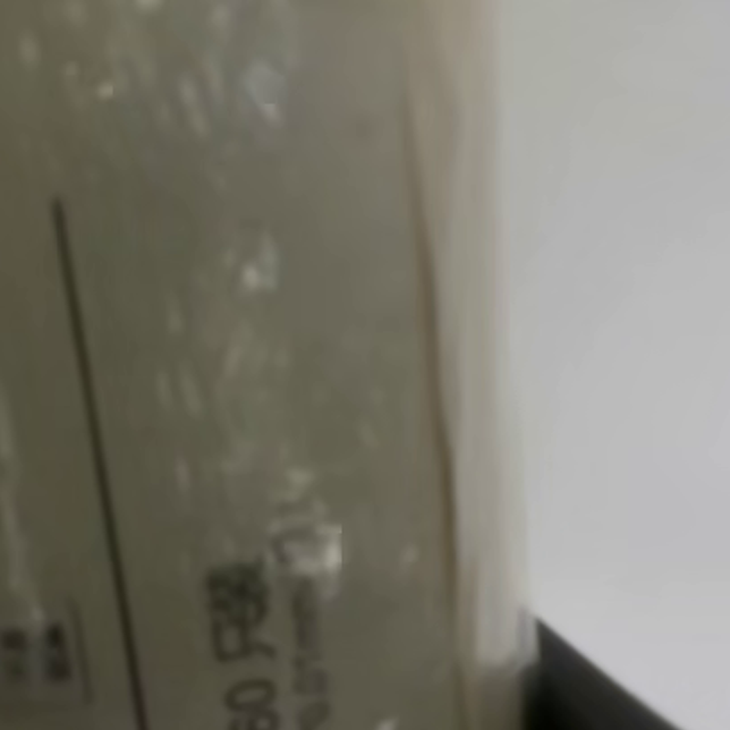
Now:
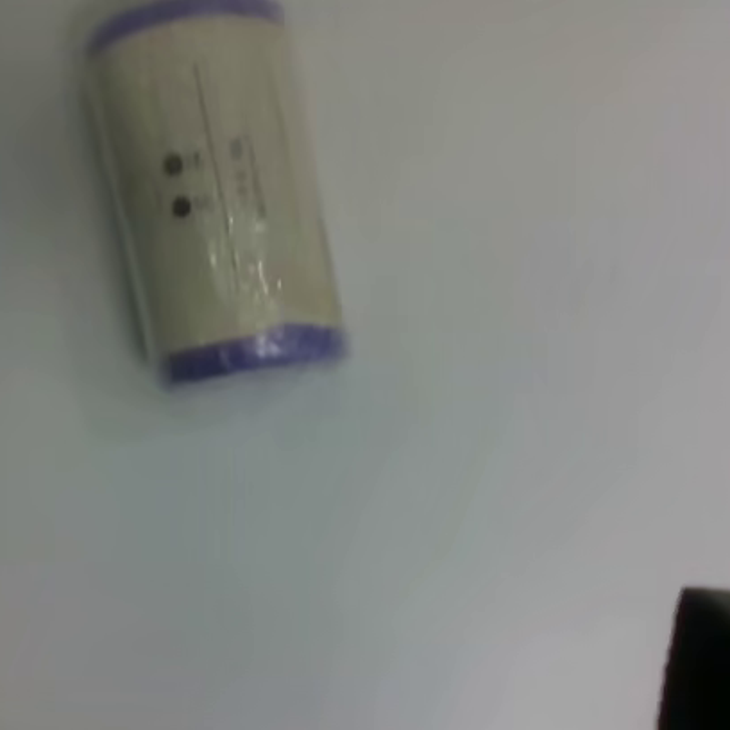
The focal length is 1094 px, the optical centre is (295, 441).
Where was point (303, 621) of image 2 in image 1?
out of view
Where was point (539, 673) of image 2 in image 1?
out of view
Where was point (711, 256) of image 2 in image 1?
out of view
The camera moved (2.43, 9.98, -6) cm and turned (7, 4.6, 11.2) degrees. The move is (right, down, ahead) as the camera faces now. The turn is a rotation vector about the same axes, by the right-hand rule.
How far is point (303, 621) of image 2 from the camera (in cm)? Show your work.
In image 1: out of view, so can't triangulate
Depth ≈ 37.7 cm
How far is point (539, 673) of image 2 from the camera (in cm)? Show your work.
In image 1: out of view, so can't triangulate
Depth ≈ 38.0 cm
